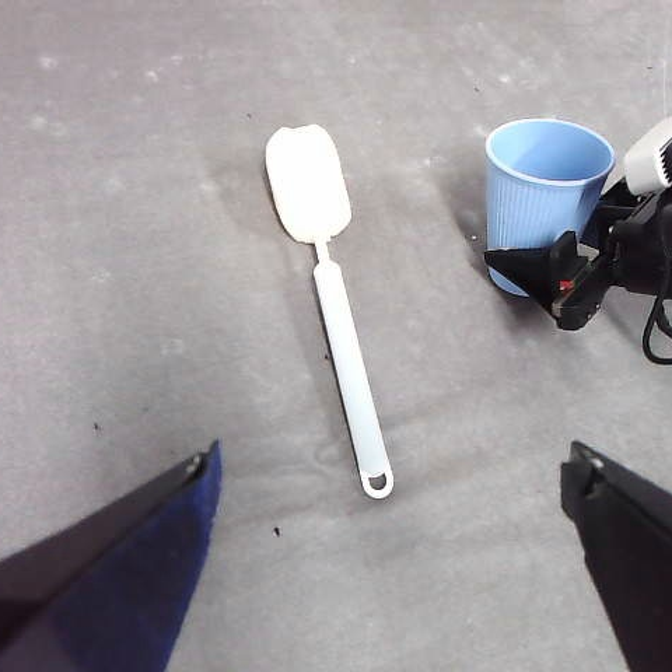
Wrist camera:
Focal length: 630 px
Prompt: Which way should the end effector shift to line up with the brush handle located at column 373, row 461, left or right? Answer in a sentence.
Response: To bring the tool in line with the brush handle located at column 373, row 461, nudge it left.

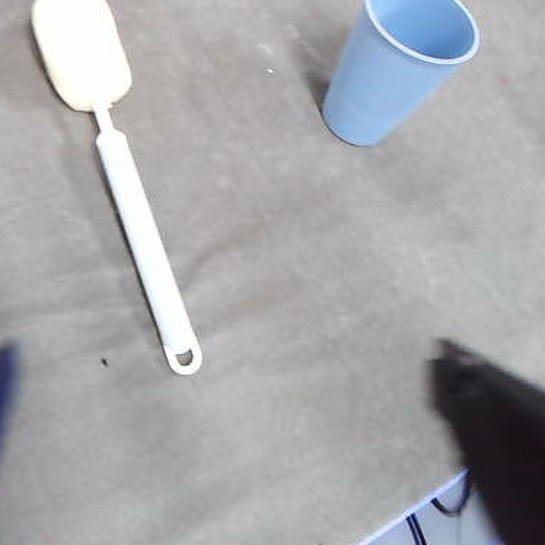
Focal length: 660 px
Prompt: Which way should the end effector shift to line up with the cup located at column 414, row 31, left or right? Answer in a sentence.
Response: To bring the tool in line with the cup located at column 414, row 31, nudge it right.

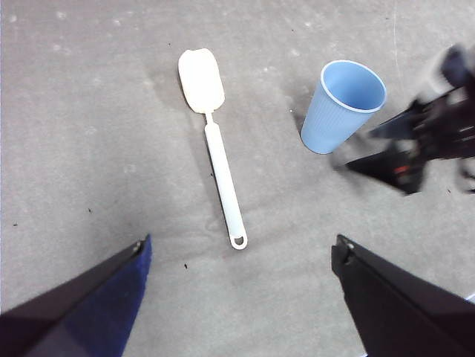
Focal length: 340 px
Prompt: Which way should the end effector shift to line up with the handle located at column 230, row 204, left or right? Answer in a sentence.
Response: To bring the tool in line with the handle located at column 230, row 204, nudge it left.

